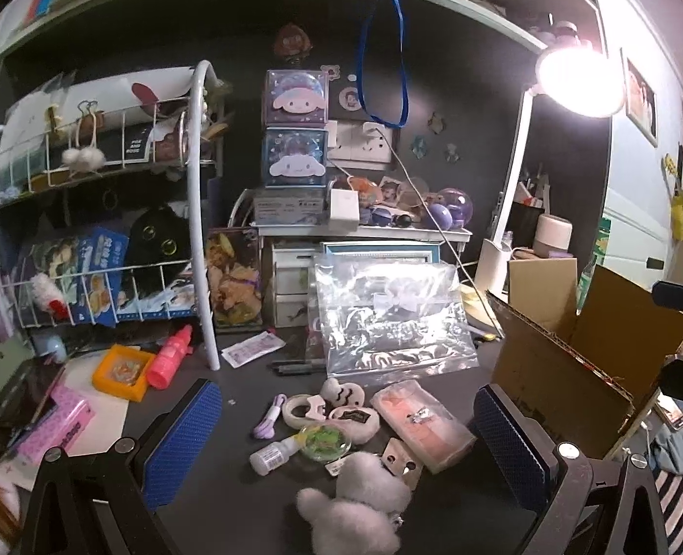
**Tell me the distance from the viewpoint to the green-filled round dish at pixel (324, 443). Don't guess: give "None" if it isn't shown.**
23.7cm

**distance camera the fluffy white plush at pixel (351, 511)
Don't guess: give "None" if it isn't shown.**
14.9cm

**Say the depth of the orange tray at pixel (122, 372). Don't guess: give "None" if it isn't shown.**
28.2cm

**Guess how far the spot at (286, 341) is from the lens.**
41.8cm

**Need depth of the spot at (450, 239) from the camera.**
45.4cm

**How far away from the viewer does the pink packet at pixel (422, 423) sit? Don't guess: give "None" if it isn't shown.**
27.4cm

